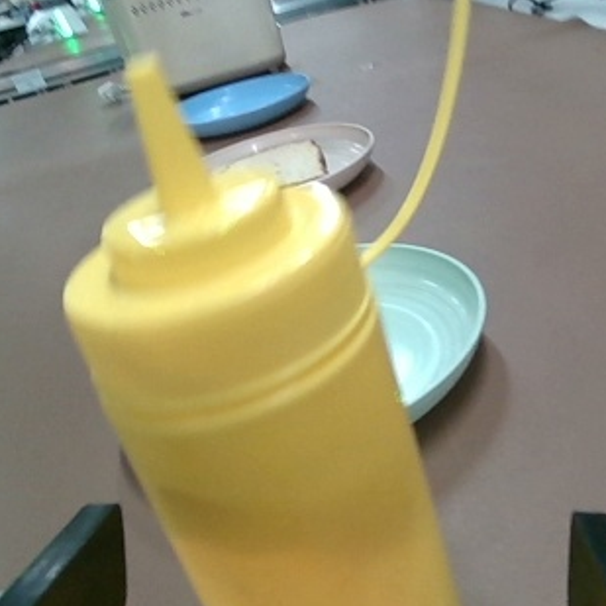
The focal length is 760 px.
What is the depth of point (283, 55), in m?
1.212
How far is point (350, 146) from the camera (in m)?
0.727
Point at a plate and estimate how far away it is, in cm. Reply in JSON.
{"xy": [432, 303], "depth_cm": 42.4}
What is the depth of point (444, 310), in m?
0.415
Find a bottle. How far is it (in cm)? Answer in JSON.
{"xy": [224, 312], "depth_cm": 13.4}
